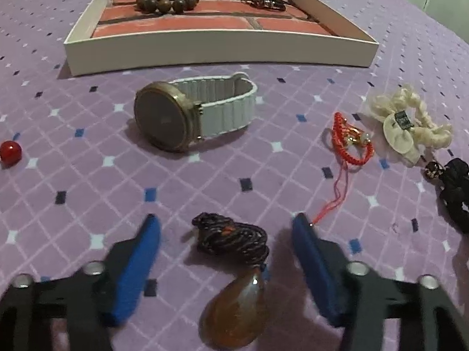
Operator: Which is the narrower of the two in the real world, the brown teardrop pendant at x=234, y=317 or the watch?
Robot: the brown teardrop pendant
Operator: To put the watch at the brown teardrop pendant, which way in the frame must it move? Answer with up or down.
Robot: down
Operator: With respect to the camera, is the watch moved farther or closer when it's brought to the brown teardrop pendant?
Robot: closer
